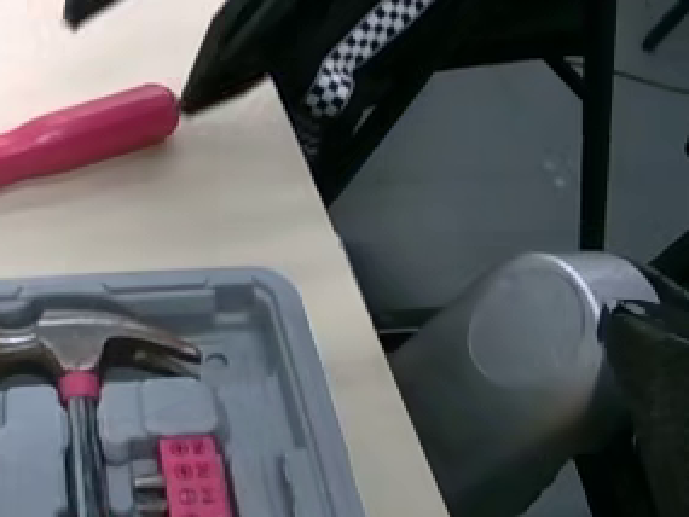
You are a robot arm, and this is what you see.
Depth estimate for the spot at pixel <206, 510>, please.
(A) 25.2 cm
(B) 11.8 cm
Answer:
A
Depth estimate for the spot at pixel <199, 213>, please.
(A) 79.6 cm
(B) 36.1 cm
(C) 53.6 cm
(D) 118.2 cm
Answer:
B
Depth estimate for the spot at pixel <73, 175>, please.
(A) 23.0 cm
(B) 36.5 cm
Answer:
B
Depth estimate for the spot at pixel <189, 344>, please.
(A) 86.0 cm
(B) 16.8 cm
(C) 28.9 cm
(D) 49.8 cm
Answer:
C
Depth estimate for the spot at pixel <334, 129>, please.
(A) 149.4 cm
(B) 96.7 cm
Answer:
B
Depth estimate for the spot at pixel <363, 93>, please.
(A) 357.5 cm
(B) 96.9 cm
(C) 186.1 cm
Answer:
B
